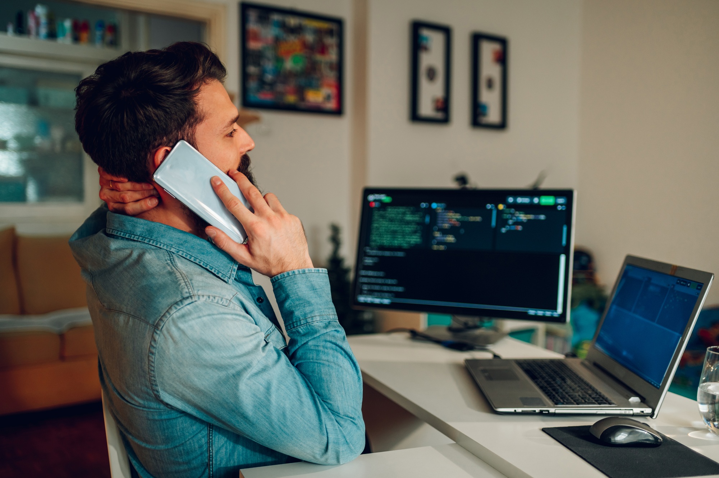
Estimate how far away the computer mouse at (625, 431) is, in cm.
80.2
